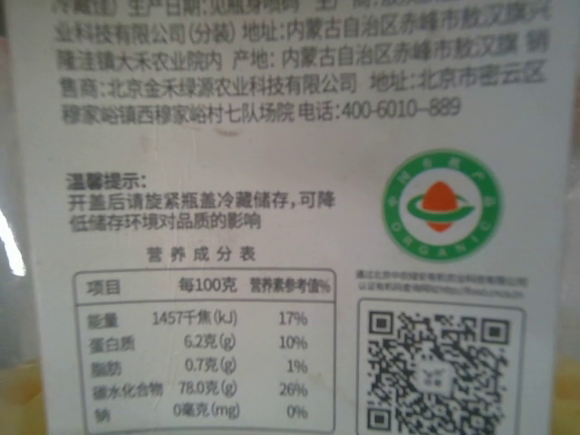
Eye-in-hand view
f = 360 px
Can you tell how far the point at 471,395 is from the camera? [inches] Reply in plain English.
=> Around 2.3 in.
i need the depth for the point at 140,294
[inches] Reply in plain English.
=> Close to 2.4 in.
What depth would a depth sensor at the camera report for the point at 116,342? [inches] Reply in plain English.
=> I'd say 2.4 in.
How far into the scene is the point at 310,356, counting from the camera? [inches] Reply in plain English.
=> The camera is 2.4 in from the point at 310,356.
From the camera, how far is the point at 197,336? [inches] Reply in plain English.
=> 2.4 in or so.
I want to know how far the point at 272,404 is from the camera. [inches] Reply in plain English.
=> Roughly 2.4 in.
I'd like the distance from the camera to the point at 332,420. [inches] Reply in plain English.
=> 2.4 in or so.
